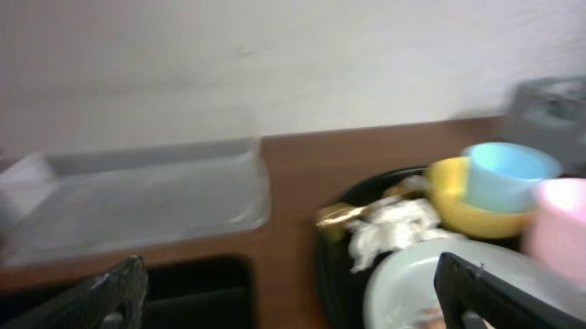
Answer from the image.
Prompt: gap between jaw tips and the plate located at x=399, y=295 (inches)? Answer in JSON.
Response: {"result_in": 8.5}

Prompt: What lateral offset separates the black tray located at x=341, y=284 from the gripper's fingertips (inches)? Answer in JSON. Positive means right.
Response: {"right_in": 1.8}

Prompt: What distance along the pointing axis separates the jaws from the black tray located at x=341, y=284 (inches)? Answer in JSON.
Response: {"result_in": 5.5}

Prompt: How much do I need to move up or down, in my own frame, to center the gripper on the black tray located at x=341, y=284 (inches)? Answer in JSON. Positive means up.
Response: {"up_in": -6.4}

